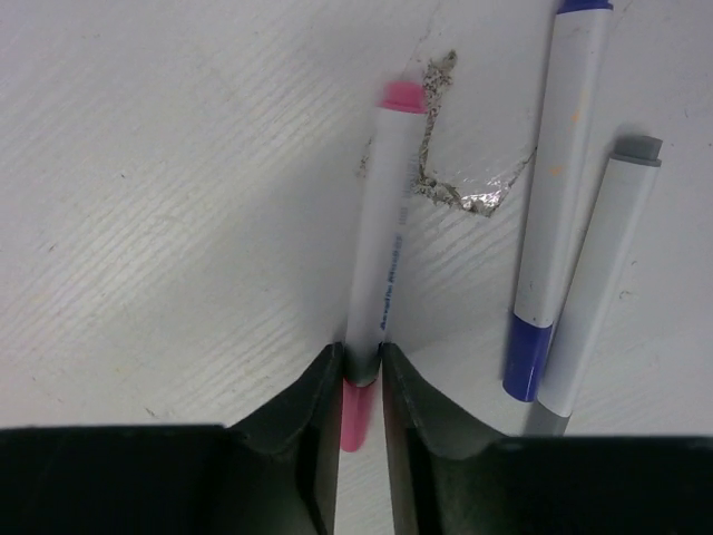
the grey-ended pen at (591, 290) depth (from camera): 140 millimetres
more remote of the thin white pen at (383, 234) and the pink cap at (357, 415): the pink cap
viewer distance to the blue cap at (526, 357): 145 millimetres
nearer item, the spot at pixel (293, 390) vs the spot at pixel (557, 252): the spot at pixel (293, 390)
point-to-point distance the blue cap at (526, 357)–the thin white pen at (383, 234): 64 millimetres
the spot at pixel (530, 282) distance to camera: 138 millimetres
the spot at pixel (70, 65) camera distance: 118 millimetres
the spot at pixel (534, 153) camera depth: 129 millimetres
